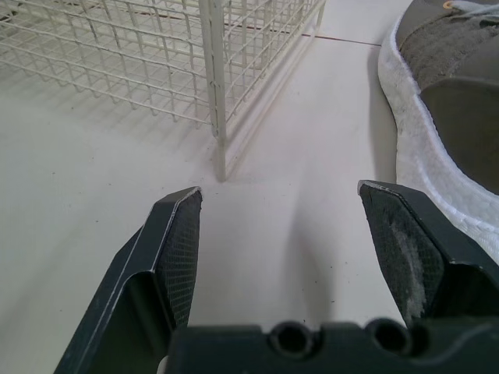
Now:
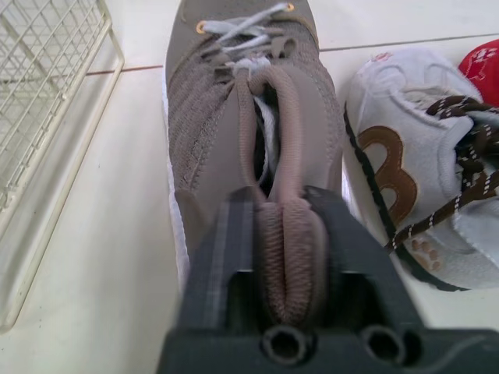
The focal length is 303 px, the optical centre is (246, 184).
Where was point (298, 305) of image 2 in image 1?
moved
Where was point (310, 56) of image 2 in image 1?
out of view
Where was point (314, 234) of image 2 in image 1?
moved
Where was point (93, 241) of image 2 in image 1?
[295, 141]
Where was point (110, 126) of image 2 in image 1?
[307, 69]
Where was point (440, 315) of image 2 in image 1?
out of view
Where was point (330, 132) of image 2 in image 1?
out of view
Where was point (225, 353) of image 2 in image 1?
on the gripper
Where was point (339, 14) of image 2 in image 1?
out of view
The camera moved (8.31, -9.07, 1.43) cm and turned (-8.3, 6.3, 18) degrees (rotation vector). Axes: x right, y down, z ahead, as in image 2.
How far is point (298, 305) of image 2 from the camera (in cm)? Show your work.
Same point in image 1: it moved, so can't triangulate
Depth: about 6.7 cm
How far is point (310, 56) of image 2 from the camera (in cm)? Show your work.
Same point in image 1: out of view, so can't triangulate
Depth: about 14.5 cm
